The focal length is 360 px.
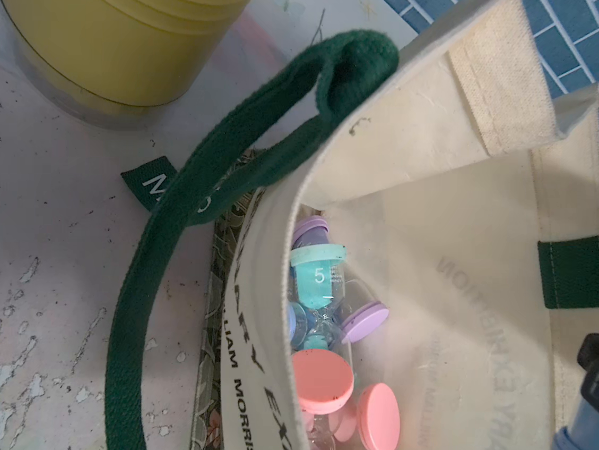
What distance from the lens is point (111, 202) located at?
258 millimetres

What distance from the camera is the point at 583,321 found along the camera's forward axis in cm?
19.5

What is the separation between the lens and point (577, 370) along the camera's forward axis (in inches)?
7.79

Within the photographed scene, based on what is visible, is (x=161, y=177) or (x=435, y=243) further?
(x=161, y=177)

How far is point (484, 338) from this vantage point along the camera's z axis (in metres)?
0.234

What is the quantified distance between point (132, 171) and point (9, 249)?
8.5 cm

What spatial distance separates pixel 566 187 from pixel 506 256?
52 mm

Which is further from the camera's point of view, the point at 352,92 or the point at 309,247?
the point at 309,247

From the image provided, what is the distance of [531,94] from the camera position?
5.85 inches

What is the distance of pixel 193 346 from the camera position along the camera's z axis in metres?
0.266

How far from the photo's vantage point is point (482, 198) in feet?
0.710

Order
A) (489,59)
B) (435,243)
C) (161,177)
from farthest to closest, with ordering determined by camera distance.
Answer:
(161,177)
(435,243)
(489,59)

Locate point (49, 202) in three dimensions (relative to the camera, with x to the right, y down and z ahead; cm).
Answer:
(-15.9, -1.2, 23.7)

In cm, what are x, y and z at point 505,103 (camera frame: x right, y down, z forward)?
(8.7, -4.7, 15.2)

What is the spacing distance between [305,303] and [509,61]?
0.592 feet

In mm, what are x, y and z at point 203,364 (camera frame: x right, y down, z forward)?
(-72, 100, 264)

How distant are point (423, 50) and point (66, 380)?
0.833ft

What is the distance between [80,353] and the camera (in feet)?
0.747

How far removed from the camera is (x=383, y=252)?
0.277 meters

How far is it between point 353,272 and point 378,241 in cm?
3.2

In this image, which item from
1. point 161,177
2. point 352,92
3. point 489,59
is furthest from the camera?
point 161,177

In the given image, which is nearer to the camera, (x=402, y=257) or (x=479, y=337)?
(x=479, y=337)

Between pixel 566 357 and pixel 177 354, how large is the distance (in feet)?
0.850
